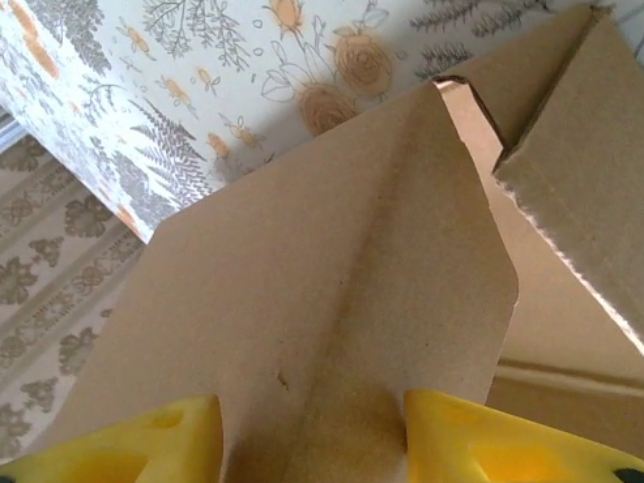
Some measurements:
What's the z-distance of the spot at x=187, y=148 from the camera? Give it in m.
0.360 meters
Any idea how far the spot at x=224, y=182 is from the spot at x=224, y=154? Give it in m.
0.037 meters
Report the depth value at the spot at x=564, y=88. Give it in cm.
10.7 centimeters
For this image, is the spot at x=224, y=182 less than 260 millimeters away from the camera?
no
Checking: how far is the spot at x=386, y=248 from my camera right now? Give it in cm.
9.8 centimeters
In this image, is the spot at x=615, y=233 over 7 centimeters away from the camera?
yes
